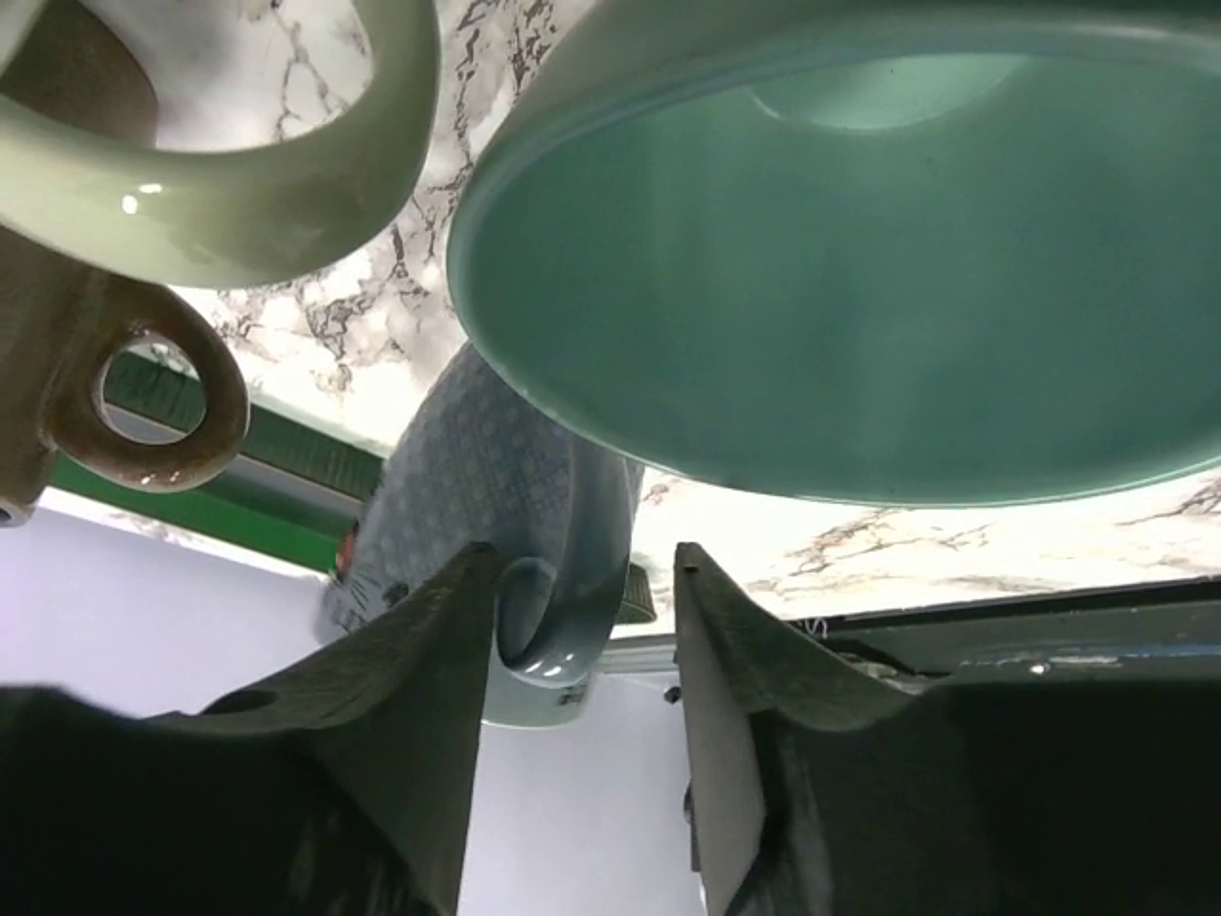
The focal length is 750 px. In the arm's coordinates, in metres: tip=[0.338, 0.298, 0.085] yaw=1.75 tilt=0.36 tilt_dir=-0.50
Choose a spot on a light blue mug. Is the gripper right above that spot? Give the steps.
Light blue mug: pixel (481, 468)
Where the gripper would land: (585, 561)
Offset right in the image ≈ -0.022 m
Offset up in the image ≈ 0.011 m
Image right, in the arm's axes = (cos(yaw), sin(yaw)) = (cos(1.75), sin(1.75)) = (-0.178, 0.984)
Image up, in the arm's axes = (-sin(yaw), cos(yaw)) = (-0.984, -0.178)
Move = offset right × image right + offset up × image up = -0.022 × (-0.178, 0.984) + 0.011 × (-0.984, -0.178) = (-0.007, -0.024) m
Target = tip + move = (0.338, 0.298) + (-0.007, -0.024) = (0.331, 0.274) m
Length of the move = √((-0.007)² + (-0.024)²) = 0.025 m
Lined up (within 0.02 m)? 0.025 ≥ 0.02, so no
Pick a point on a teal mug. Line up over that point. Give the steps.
Teal mug: pixel (897, 239)
Where the gripper would land: (585, 561)
Offset right in the image ≈ 0.042 m
Offset up in the image ≈ 0.049 m
Image right, in the arm's axes = (cos(yaw), sin(yaw)) = (cos(1.75), sin(1.75)) = (-0.178, 0.984)
Image up, in the arm's axes = (-sin(yaw), cos(yaw)) = (-0.984, -0.178)
Move = offset right × image right + offset up × image up = 0.042 × (-0.178, 0.984) + 0.049 × (-0.984, -0.178) = (-0.056, 0.033) m
Target = tip + move = (0.338, 0.298) + (-0.056, 0.033) = (0.282, 0.331) m
Length of the move = √((-0.056)² + 0.033²) = 0.065 m
Lined up before moving (within 0.02 m)? 0.065 ≥ 0.02, so no
